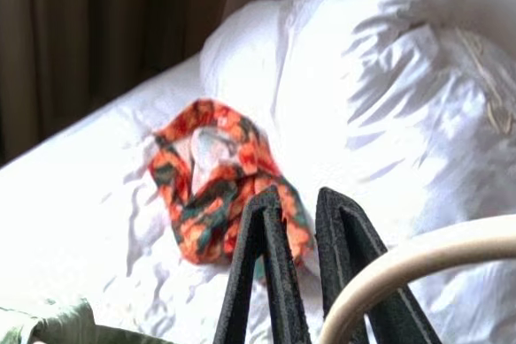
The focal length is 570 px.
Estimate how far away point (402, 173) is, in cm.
96.6
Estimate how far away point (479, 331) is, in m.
0.979
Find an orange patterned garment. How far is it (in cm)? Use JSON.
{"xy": [215, 167], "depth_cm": 104.7}
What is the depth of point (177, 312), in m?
0.968
